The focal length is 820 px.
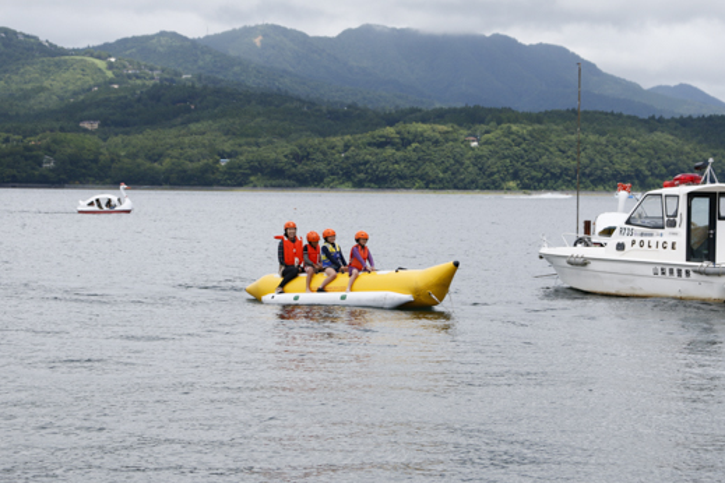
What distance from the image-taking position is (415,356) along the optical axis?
15.3 meters

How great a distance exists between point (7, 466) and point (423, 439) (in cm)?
476

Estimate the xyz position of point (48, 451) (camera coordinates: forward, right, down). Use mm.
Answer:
(9613, -3671, 2457)

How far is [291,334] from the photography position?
17887 mm

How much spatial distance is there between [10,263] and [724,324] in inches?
1153

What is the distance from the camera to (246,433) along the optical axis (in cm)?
1026

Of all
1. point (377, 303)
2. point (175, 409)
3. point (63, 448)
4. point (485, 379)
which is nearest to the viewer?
point (63, 448)

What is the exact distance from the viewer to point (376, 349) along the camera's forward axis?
52.2 ft

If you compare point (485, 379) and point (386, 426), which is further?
point (485, 379)

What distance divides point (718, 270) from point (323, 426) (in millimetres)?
14789

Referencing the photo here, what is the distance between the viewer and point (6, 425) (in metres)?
10.7

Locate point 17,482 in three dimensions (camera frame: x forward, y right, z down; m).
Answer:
(8.63, -3.61, 2.53)

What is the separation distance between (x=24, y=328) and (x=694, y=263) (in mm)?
17036

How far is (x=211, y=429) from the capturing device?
10.5m

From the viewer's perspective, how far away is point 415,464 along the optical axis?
911 centimetres

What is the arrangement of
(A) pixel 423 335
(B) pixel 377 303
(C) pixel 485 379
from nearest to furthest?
(C) pixel 485 379
(A) pixel 423 335
(B) pixel 377 303

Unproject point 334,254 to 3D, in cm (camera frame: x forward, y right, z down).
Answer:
(2186, -75, 36)

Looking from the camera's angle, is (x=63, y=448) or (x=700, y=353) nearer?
(x=63, y=448)

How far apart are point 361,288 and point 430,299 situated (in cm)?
184

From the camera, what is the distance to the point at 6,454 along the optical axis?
9.52 meters

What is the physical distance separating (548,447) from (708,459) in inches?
70.5

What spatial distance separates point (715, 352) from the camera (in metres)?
15.8

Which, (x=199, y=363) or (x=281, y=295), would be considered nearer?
(x=199, y=363)
